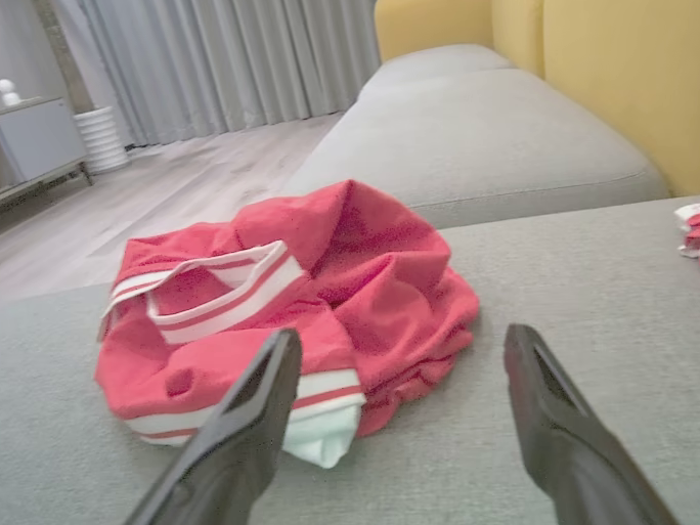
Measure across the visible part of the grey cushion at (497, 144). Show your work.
Real size ≈ 49.3 cm
Edge pixels: (298, 171), (611, 129)
Size in pixels = sqrt((611 - 298)^2 + (171 - 129)^2) = 316 px
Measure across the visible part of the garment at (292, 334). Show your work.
Real size ≈ 19.7 cm
Edge pixels: (104, 390), (466, 283)
Size in pixels = sqrt((466 - 104)^2 + (390 - 283)^2) = 377 px
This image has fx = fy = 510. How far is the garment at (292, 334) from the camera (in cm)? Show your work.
Distance from the camera = focal length * real size / size in pixels = 510 * 19.7 / 377 = 26.6 cm
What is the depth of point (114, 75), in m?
3.57
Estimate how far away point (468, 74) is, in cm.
145.2
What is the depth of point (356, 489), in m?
0.21
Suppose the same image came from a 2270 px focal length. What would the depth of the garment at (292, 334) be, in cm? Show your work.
Distance from the camera = focal length * real size / size in pixels = 2270 * 19.7 / 377 = 118.6 cm
